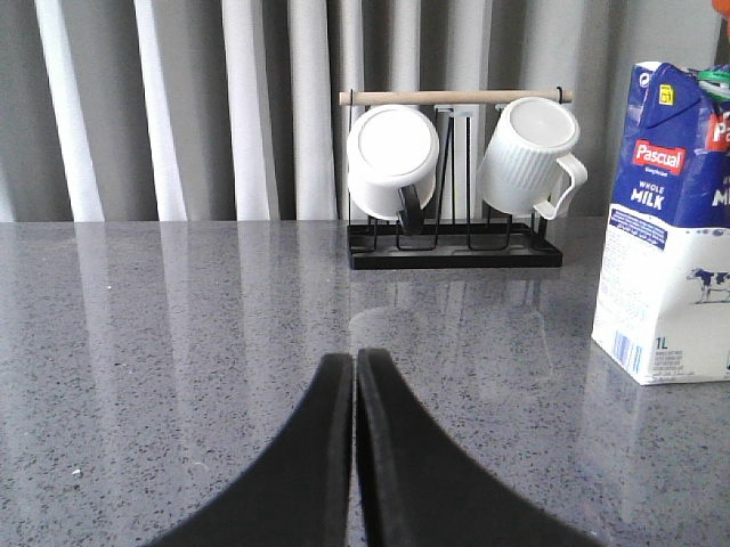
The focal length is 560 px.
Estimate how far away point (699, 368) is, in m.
0.366
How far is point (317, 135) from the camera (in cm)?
72.4
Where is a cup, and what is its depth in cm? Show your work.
Location: (528, 156)
Edge pixels: (515, 213), (561, 106)
Size in the image = √((561 - 515)² + (213 - 106)²) = 116 px
Real size ≈ 11.2 cm
Distance = focal length · real size / size in the image = 560 · 11.2 / 116 = 54.1 cm
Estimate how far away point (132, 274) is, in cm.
56.5
